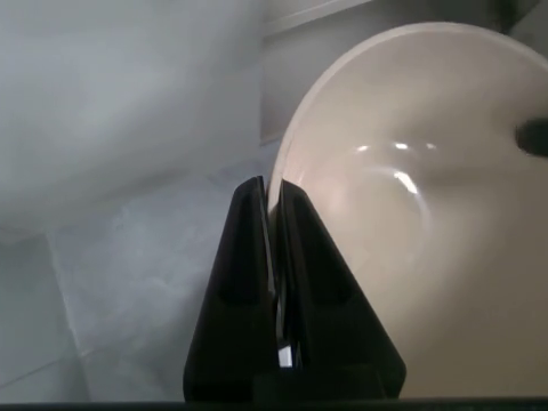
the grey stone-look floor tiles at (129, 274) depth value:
69 centimeters
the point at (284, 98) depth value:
64 centimeters
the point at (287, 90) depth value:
64 centimeters
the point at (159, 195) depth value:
72 centimeters
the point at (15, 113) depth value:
28 centimeters
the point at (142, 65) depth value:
29 centimeters
